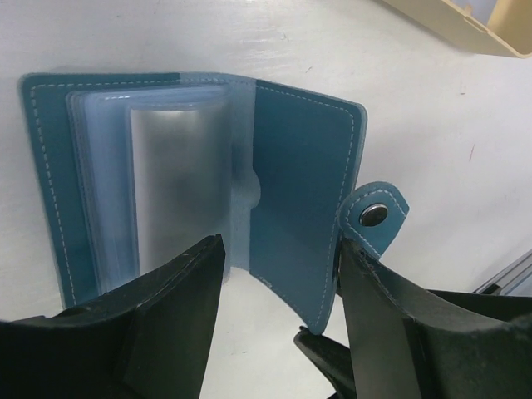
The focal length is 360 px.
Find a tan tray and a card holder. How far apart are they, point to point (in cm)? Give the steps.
Tan tray: at (514, 32), depth ~ 25.4 cm
Card holder: at (181, 157), depth ~ 14.8 cm
Difference in the image plane ~ 22.9 cm
Depth difference = 25.4 - 14.8 = 10.6 cm
Distance = sqrt(difference in the image plane**2 + depth difference**2) = sqrt(22.9**2 + 10.6**2) = 25.2 cm
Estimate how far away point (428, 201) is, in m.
0.320
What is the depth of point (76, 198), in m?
0.151
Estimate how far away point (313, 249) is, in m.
0.156
